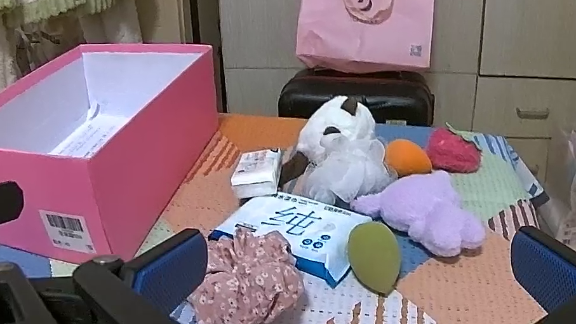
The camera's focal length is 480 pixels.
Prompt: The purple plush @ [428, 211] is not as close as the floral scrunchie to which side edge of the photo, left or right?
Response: Left

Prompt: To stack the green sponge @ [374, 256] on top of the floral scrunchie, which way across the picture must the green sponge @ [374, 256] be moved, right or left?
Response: Left

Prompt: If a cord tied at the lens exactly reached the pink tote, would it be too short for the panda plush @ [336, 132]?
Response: No

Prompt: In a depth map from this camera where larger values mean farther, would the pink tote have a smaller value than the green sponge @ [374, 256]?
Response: No

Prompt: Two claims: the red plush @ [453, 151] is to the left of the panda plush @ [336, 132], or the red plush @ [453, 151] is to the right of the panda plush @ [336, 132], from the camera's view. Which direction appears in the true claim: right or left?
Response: Right

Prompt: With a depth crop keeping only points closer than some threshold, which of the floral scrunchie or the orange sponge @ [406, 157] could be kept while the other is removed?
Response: The floral scrunchie

